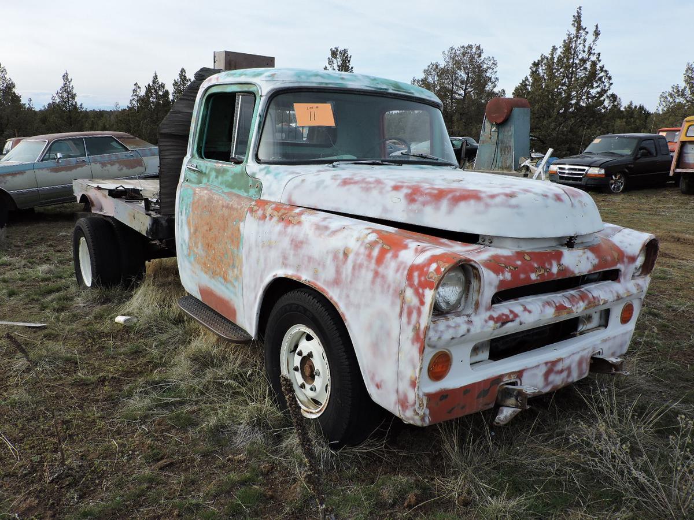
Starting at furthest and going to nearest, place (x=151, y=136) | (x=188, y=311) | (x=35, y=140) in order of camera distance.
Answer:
(x=151, y=136) > (x=35, y=140) > (x=188, y=311)

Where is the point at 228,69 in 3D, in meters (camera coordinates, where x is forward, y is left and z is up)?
(4.89, 1.05, 1.68)

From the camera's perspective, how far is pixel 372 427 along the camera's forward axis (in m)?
2.65

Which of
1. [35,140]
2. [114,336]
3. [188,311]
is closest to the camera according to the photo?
[188,311]

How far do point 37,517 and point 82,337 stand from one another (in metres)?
2.31

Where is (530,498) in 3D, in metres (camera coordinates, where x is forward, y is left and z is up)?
(2.33, -0.77, -1.01)

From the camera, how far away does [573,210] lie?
8.95ft

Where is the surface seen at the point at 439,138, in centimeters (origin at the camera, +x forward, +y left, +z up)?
(398, -67, 87)

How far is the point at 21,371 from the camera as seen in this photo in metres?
3.73

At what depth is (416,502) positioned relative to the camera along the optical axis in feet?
7.78

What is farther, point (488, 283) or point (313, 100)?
point (313, 100)

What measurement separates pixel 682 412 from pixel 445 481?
1.58 metres

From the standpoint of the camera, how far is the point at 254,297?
308 cm

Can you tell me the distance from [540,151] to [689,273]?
23417 millimetres

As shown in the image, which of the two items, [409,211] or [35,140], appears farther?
[35,140]

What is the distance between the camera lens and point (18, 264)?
6.95 metres

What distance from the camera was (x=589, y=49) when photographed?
95.6ft

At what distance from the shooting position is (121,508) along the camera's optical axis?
2369mm

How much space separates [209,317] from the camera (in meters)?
3.65

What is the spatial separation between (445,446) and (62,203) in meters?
9.79

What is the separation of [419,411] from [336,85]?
2.22 m

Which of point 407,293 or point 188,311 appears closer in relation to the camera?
point 407,293

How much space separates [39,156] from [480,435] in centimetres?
992
